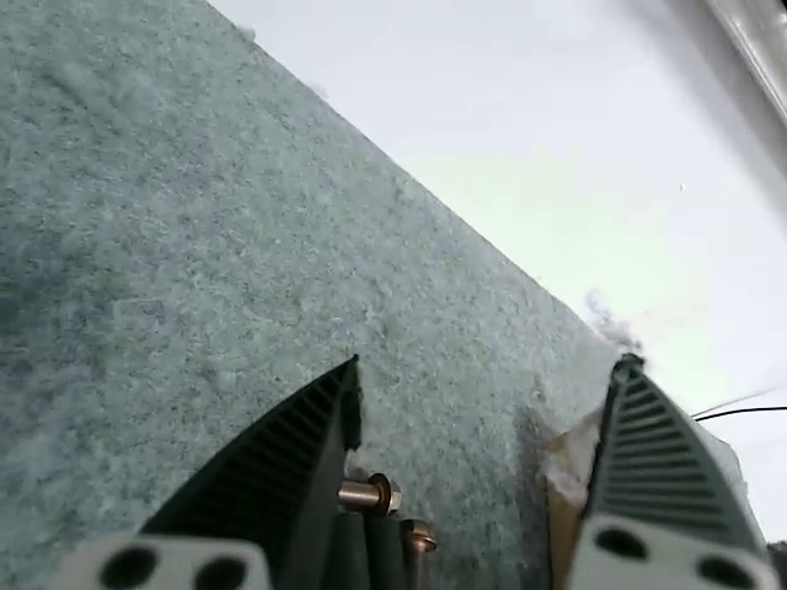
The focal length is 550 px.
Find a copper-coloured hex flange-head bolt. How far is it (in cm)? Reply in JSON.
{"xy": [378, 497], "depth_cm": 24.4}
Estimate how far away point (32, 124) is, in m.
0.235
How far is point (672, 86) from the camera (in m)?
0.434
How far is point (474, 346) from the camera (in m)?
0.404
